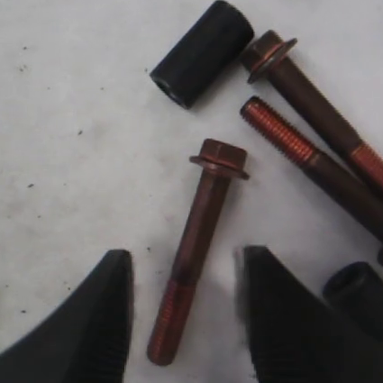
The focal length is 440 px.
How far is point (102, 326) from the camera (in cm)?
8.3
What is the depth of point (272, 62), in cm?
14.0
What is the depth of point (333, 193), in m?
0.144
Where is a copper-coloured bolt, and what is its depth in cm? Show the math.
Pixel: (199, 223)
Endpoints: (179, 346), (224, 143)
Apparent size = √((224 − 179)² + (346 − 143)²) = 208 px
Physical size ≈ 6.8 cm
Distance from the camera = focal length × physical size / apparent size = 440 × 6.8 / 208 = 14.4 cm
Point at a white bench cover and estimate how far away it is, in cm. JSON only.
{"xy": [5, 96], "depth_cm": 15.7}
